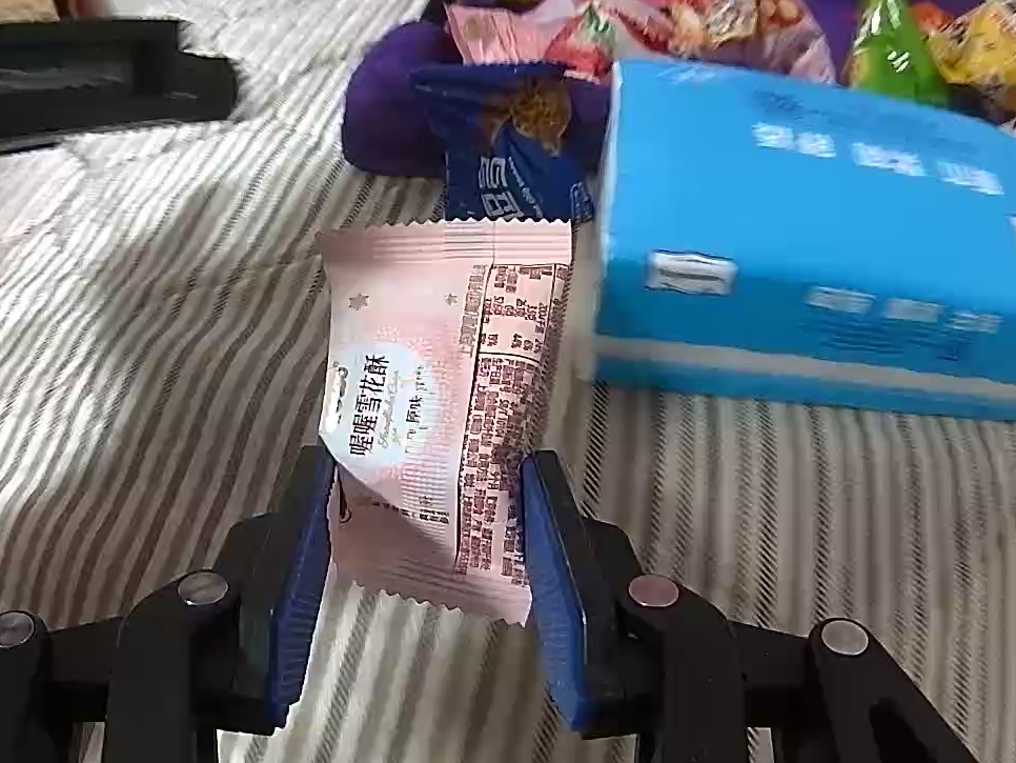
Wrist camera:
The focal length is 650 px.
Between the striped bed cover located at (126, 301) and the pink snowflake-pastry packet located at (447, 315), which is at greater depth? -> the striped bed cover
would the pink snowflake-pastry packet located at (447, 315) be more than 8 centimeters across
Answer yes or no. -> no
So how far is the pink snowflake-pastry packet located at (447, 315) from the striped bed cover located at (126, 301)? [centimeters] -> 15.5 centimeters
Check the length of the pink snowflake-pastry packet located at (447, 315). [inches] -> 2.7 inches
